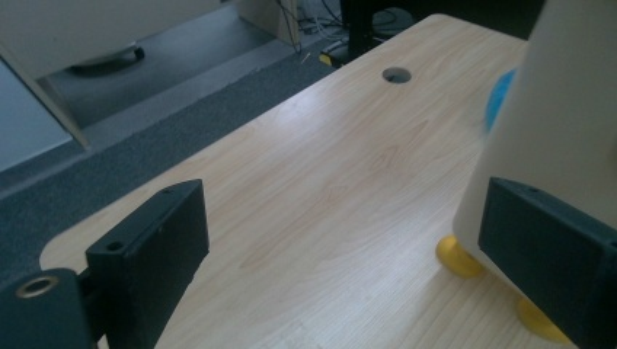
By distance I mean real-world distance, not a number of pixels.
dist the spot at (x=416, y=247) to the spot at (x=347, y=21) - 1469 mm
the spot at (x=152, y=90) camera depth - 1542 mm
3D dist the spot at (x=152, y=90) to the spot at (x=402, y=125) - 1455 mm
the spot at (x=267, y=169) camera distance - 415 mm
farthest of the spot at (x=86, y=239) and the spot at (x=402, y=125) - the spot at (x=402, y=125)
